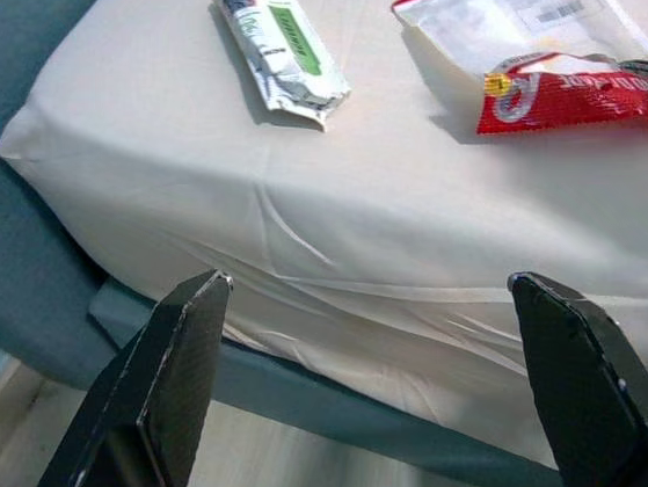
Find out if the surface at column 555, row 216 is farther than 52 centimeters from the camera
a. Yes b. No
b
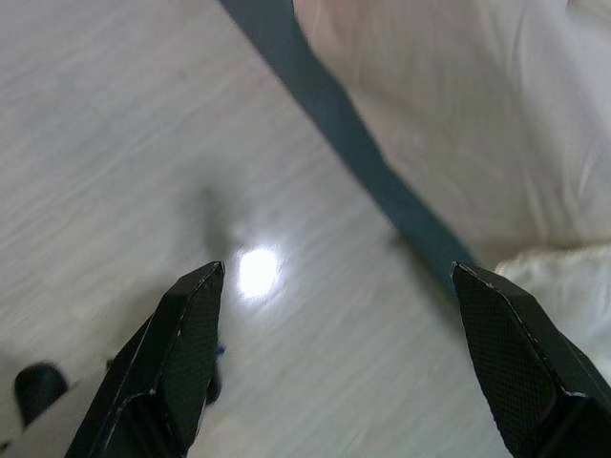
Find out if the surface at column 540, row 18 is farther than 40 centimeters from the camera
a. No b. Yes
a
